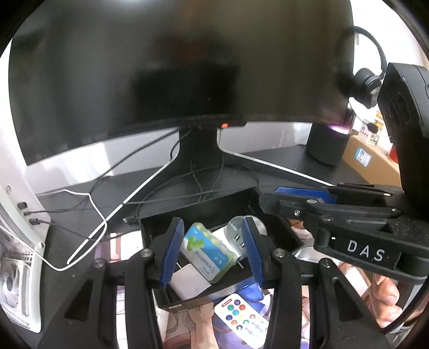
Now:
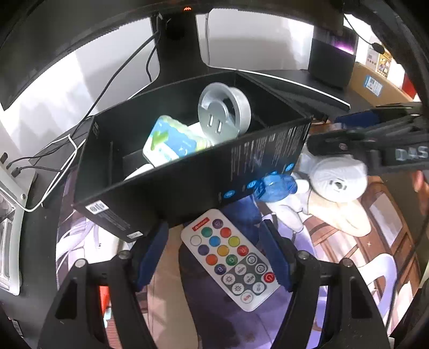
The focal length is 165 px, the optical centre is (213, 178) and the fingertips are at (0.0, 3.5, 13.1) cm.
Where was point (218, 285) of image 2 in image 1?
[238, 336]
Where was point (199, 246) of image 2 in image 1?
[226, 316]
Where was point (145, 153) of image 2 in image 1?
[182, 250]
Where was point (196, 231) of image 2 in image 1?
[224, 307]
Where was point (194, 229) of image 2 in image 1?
[222, 306]
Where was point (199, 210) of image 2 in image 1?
[225, 295]
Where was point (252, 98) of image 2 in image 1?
[266, 219]
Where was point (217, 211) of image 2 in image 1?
[236, 295]
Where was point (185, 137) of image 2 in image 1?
[219, 251]
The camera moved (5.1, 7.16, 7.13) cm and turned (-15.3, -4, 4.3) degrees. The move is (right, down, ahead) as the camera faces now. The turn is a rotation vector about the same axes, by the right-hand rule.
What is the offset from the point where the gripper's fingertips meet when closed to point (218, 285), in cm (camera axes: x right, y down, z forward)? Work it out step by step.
Same point in image 1: (238, 336)
Lens distortion: too large to triangulate
Depth by eye ≈ 10.6 cm
Right of the camera ≈ 0.4 cm
Down from the camera ≈ 8.1 cm
Offset = (right, down, depth) − fingertips = (0.4, 8.1, 10.6) − (0.0, 3.5, 13.1) = (0.4, 4.6, -2.5) cm
If I closed now, would that point be between the fingertips? no
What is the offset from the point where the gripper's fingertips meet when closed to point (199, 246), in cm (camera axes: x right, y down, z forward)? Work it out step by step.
Same point in image 1: (226, 316)
Lens distortion: too large to triangulate
Depth by eye ≈ 12.0 cm
Right of the camera ≈ -1.1 cm
Down from the camera ≈ 5.3 cm
Offset = (right, down, depth) − fingertips = (-1.1, 5.3, 12.0) − (0.0, 3.5, 13.1) = (-1.1, 1.8, -1.1) cm
If I closed now, would that point be between the fingertips? maybe
